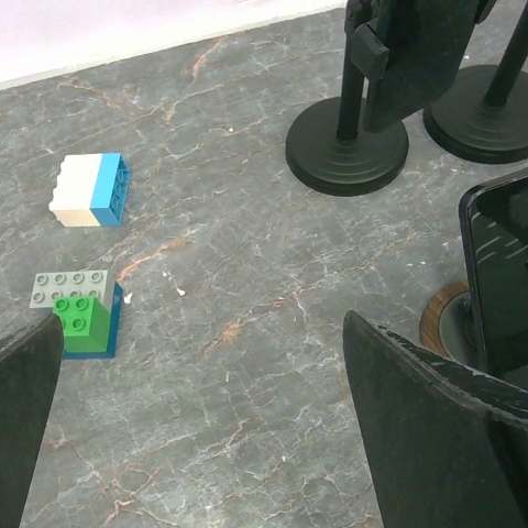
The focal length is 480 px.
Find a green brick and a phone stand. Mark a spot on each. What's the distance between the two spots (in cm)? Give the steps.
Green brick: at (81, 312), depth ≈ 35.6 cm
Phone stand: at (344, 160), depth ≈ 43.0 cm
Gap across the image ≈ 25.4 cm
Depth gap = 43.0 − 35.6 = 7.4 cm
Total distance = √(gap across the image² + depth gap²) = √(25.4² + 7.4²) = 26.5 cm
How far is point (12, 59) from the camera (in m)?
0.585
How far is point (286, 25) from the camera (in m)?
0.553
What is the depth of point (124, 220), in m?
0.459
